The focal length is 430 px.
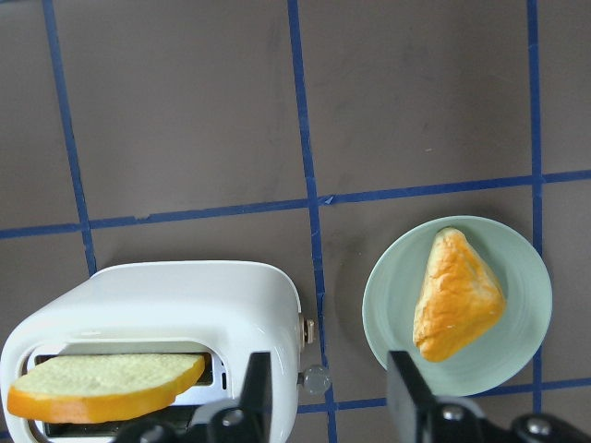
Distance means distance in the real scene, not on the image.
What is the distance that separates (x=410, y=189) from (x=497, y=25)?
183 mm

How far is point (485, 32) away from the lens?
0.42 meters

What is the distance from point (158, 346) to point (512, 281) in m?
0.36

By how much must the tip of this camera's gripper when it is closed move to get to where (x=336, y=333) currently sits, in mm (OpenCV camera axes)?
(29, 69, 318)

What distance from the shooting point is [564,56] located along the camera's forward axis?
0.43m

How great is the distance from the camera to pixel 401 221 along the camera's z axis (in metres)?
0.46

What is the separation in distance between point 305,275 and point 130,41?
0.983 feet

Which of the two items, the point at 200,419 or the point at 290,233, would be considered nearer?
the point at 200,419

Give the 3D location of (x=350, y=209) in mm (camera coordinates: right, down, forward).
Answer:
(53, -9, 454)

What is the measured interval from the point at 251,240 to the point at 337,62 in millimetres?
204

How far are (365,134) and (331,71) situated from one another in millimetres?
72

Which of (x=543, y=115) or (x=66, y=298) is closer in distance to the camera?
(x=66, y=298)

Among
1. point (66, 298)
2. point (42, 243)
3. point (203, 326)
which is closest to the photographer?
point (203, 326)

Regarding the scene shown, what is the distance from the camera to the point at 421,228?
441 millimetres

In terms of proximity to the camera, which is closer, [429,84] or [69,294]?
[69,294]

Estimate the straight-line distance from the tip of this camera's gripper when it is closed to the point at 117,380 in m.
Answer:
0.16

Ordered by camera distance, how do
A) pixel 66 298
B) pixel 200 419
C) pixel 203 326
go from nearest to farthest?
pixel 200 419, pixel 203 326, pixel 66 298

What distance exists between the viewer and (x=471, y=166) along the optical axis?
0.45m

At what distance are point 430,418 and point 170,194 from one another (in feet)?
1.29

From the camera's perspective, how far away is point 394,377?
0.14 meters

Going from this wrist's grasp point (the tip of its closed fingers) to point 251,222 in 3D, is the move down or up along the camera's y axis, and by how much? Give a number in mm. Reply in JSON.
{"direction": "up", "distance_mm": 56}

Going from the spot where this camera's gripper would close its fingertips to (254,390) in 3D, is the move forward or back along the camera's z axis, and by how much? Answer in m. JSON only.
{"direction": "back", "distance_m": 0.036}

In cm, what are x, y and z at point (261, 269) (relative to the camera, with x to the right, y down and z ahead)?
(-4.0, 5.2, 43.9)

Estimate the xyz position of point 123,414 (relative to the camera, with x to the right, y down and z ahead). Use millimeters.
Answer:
(-101, 112, 243)

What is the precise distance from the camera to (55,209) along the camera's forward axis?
0.45 meters

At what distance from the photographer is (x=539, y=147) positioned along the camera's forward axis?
443 millimetres

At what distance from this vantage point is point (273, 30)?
42.4 centimetres
